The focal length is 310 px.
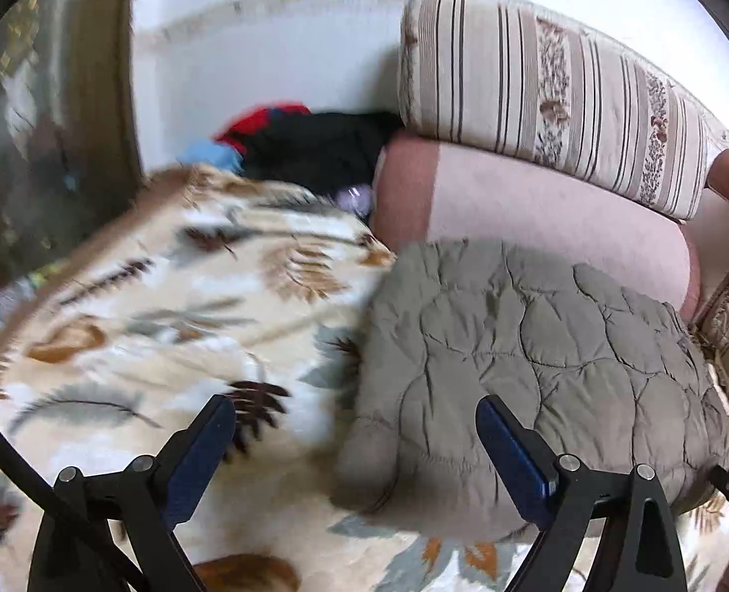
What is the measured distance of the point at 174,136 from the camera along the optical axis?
0.789m

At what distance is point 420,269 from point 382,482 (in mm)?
215

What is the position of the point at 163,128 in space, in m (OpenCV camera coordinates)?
(-0.684, -0.591, 0.776)

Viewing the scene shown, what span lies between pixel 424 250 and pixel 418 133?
0.287 meters

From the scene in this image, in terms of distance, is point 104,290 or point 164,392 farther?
point 104,290

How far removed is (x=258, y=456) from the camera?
0.721 ft

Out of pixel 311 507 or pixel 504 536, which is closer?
pixel 504 536

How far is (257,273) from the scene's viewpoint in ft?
1.344

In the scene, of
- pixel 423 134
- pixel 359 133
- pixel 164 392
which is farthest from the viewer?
pixel 359 133

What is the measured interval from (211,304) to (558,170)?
2.014 ft

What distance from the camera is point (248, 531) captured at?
0.558 feet

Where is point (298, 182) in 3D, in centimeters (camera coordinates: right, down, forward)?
(-12.4, -21.6, 54.9)

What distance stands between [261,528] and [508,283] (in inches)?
12.21

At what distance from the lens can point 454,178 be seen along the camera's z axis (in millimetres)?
466

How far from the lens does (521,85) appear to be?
1.244 feet

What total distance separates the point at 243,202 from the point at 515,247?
1.516 ft

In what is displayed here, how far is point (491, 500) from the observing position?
0.137 meters

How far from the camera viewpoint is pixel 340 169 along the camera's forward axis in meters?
0.566

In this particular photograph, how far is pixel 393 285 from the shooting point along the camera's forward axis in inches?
11.50

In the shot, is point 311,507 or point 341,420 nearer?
point 311,507

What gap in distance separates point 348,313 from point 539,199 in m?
0.374

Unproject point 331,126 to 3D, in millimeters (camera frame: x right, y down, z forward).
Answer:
(-67, -363, 584)

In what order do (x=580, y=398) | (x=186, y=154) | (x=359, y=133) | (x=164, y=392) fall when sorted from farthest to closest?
(x=186, y=154)
(x=359, y=133)
(x=164, y=392)
(x=580, y=398)
